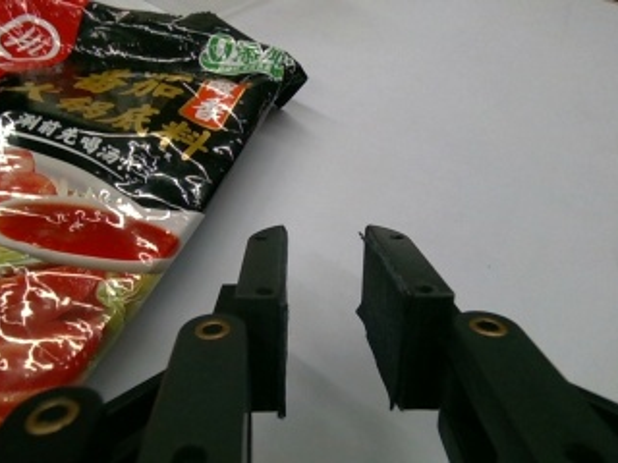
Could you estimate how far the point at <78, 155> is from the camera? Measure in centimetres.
12.7 cm
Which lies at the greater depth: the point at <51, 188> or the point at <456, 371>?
The point at <51, 188>
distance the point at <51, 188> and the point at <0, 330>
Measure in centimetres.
4.5 cm
